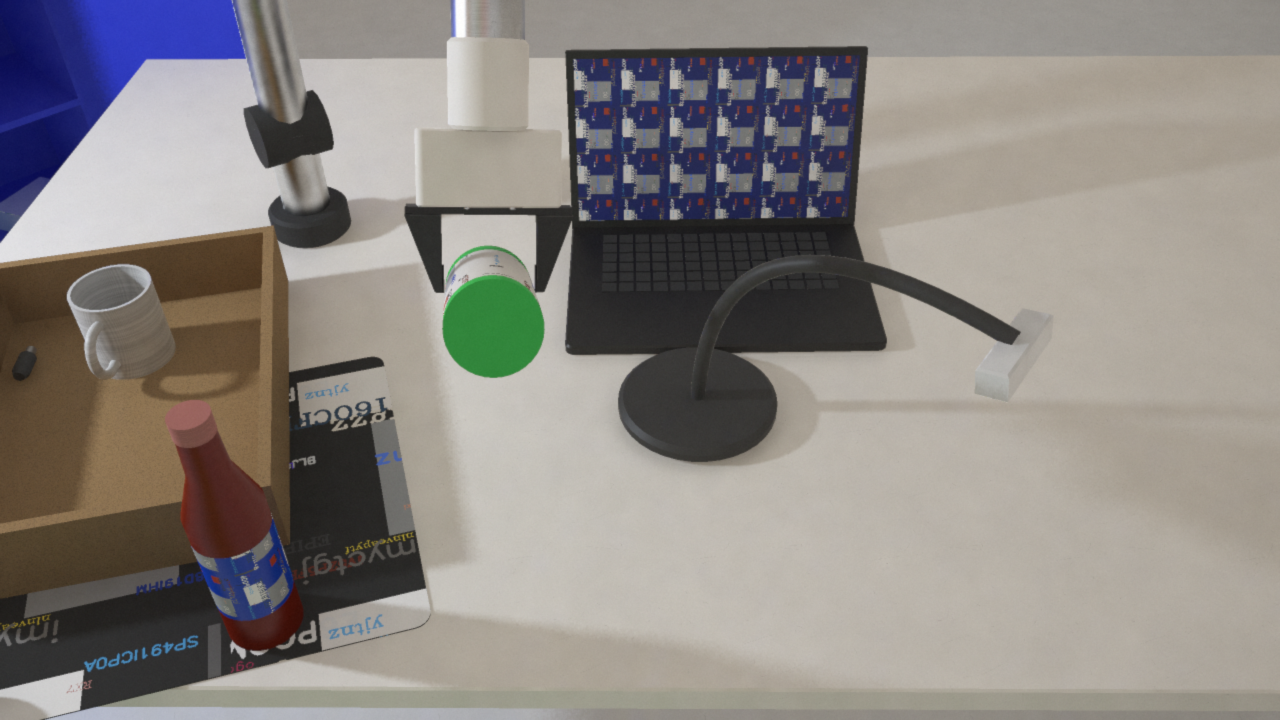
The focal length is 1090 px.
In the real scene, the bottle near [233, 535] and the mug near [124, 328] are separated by 398 mm, point to point.
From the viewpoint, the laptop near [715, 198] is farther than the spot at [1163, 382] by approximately 186 mm.
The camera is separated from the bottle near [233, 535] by 787 mm.
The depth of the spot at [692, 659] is 865 mm.
